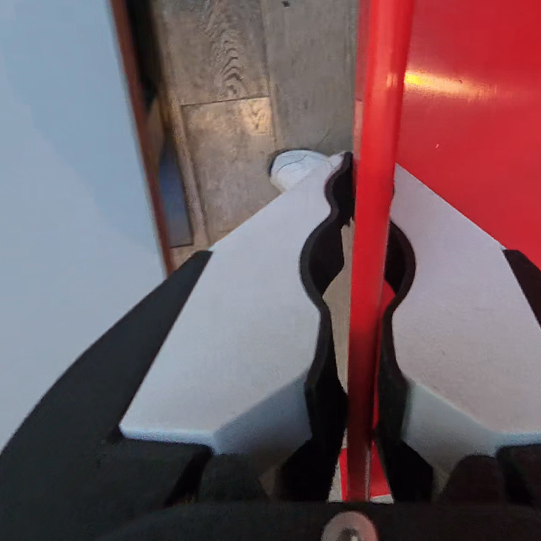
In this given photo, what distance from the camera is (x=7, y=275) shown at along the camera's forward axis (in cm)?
21.1

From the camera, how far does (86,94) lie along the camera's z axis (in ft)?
0.578

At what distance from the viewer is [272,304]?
8.7 centimetres

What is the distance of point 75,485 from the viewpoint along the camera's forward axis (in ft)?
0.226

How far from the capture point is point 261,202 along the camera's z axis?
3.420 ft

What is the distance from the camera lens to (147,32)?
82.0 cm

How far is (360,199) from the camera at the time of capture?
0.082 meters
